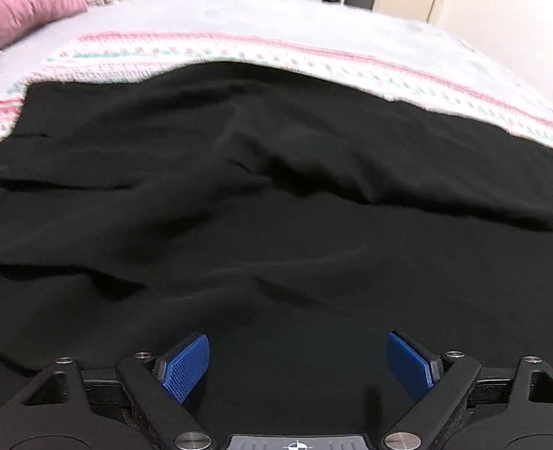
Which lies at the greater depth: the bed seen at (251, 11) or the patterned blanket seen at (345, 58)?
The bed.
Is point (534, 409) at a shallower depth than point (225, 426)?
Yes.
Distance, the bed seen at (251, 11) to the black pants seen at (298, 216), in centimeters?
83.3 centimetres.
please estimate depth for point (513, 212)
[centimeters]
29.0 centimetres.
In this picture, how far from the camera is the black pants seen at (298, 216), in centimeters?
23.6 centimetres.
